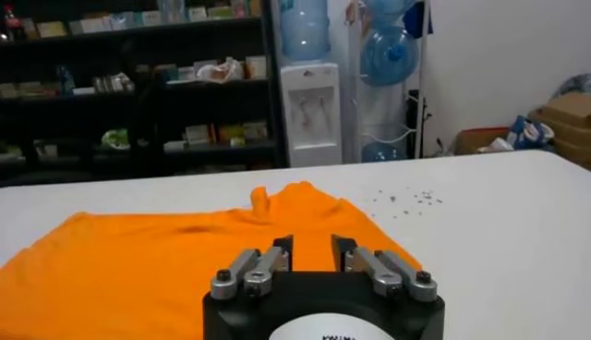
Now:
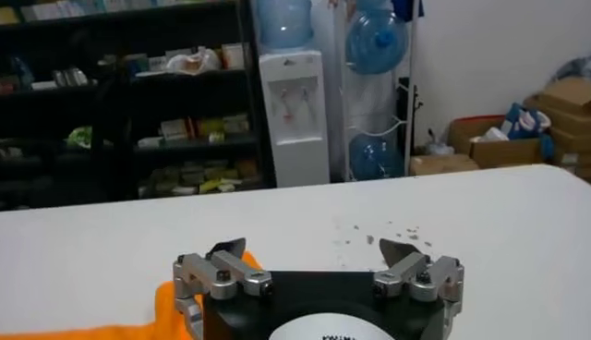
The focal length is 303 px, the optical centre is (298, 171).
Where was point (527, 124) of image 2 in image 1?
[532, 135]
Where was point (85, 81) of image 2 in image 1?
[120, 88]
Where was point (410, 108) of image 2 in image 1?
[419, 118]
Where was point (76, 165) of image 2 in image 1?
[108, 164]
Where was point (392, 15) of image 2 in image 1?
[404, 32]
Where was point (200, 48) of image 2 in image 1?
[228, 59]
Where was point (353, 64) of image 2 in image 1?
[366, 75]
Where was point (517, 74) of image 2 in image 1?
[521, 89]
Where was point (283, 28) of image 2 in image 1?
[303, 42]
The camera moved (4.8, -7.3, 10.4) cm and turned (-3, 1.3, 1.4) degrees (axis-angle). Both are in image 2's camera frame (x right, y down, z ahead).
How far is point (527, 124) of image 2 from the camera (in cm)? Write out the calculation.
Match in image 1: (532, 135)
Lens distortion: small
Corrected for the turn = (532, 135) rotated by (3, -1.3, -1.4) degrees = (522, 114)
Parallax in y = 114 - 124 = -10 px
Pixels from centre = 114 - 171 = -57 px
Depth = (focal length × move down - pixels from centre × move ahead) / parallax = (303 × (-7.3) - (-57) × 10.4) / (-10) = (-2211.9 - (-592.8)) / (-10) = -1619.1 / (-10) = 161.9 cm
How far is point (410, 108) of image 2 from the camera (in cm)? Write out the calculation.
Match in image 1: (419, 118)
Lens distortion: small
Corrected for the turn = (419, 118) rotated by (3, -1.3, -1.4) degrees = (411, 99)
Parallax in y = 99 - 108 = -9 px, too small to triangulate
Depth by eye ≈ 153.0 cm
